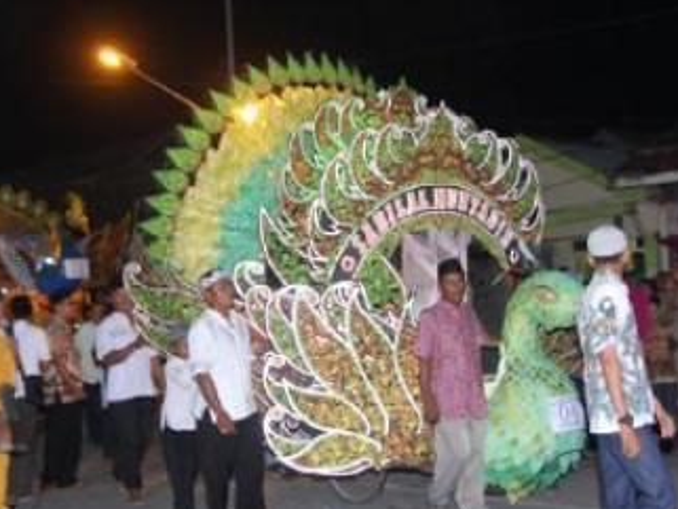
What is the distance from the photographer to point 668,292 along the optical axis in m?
11.2

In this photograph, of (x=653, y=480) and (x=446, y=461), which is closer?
(x=653, y=480)

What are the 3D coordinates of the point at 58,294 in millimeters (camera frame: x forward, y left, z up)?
(17247, 4211, -600)

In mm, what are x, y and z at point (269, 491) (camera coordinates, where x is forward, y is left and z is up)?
(10076, 606, -2046)

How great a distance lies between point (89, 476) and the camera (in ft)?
38.5

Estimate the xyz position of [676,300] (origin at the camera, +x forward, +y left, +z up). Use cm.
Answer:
(1102, -320, -44)

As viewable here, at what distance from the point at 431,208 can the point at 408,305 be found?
35.0 inches

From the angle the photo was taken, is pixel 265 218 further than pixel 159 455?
No

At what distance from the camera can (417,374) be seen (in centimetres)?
891

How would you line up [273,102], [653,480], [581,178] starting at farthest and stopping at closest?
1. [581,178]
2. [273,102]
3. [653,480]

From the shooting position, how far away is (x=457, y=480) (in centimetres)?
835

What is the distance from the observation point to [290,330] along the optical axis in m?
8.65

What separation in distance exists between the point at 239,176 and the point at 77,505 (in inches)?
124

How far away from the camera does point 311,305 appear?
868cm

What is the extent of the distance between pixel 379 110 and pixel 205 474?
336 cm

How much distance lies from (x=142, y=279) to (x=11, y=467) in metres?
2.08

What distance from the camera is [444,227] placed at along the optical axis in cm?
966

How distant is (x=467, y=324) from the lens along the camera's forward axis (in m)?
8.12

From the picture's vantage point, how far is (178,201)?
9.78 metres

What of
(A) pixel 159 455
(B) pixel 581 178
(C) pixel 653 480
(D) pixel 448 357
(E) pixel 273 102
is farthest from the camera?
(B) pixel 581 178

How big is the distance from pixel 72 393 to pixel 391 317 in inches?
138

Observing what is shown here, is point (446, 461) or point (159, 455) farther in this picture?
point (159, 455)

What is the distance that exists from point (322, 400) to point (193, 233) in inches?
75.5
